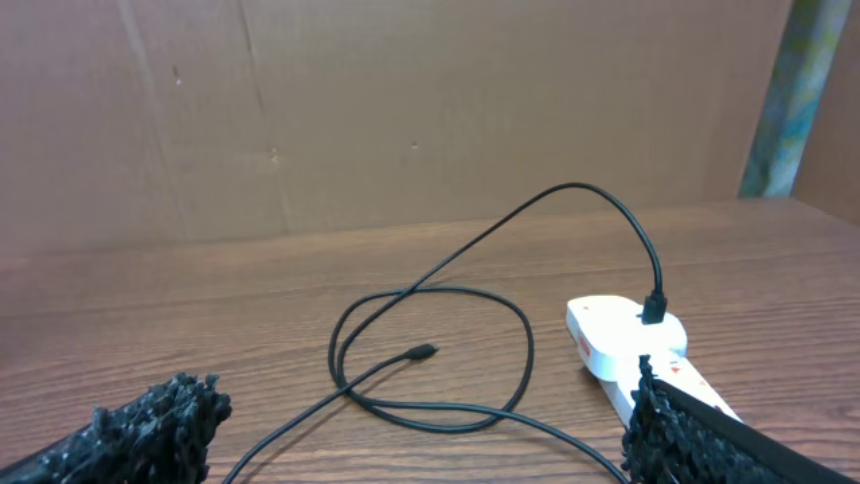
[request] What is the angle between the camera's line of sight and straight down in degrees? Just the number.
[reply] 64
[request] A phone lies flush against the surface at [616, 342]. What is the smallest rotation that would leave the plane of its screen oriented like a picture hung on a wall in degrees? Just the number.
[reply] 73
